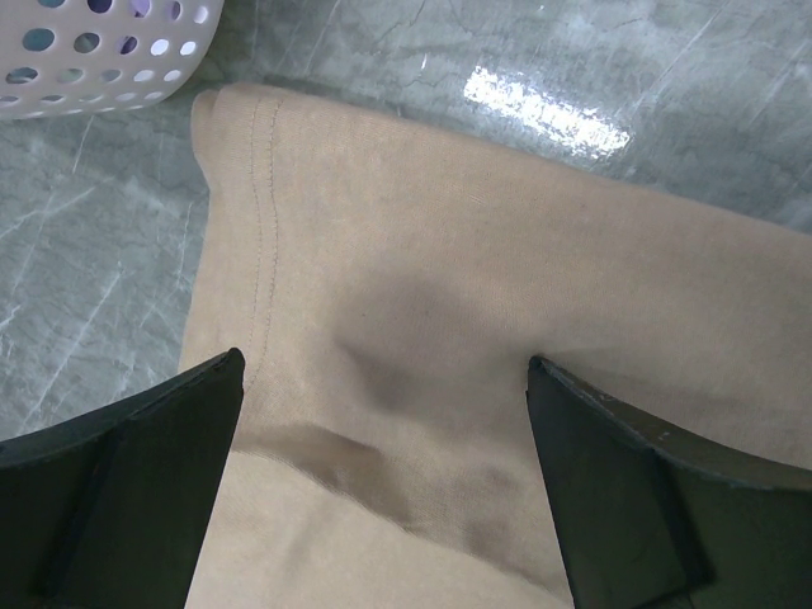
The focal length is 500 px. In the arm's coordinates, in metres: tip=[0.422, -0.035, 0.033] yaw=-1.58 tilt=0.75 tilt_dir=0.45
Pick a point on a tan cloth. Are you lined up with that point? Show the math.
Tan cloth: pixel (390, 265)
Spot straight below the gripper: (405, 352)
Gap right in the image ≈ -0.006 m
Gap up in the image ≈ 0.028 m
Image right, in the arm's axes = (cos(yaw), sin(yaw)) = (cos(-1.58), sin(-1.58)) = (-0.009, -1.000)
Image up, in the arm's axes = (-sin(yaw), cos(yaw)) = (1.000, -0.009)
Move = gap right × image right + gap up × image up = -0.006 × (-0.009, -1.000) + 0.028 × (1.000, -0.009) = (0.028, 0.006) m
Goal = tip + move = (0.422, -0.035) + (0.028, 0.006) = (0.450, -0.029) m
Length of the move = √(0.028² + 0.006²) = 0.029 m
Lined up (within 0.02 m)? 0.029 ≥ 0.02, so no
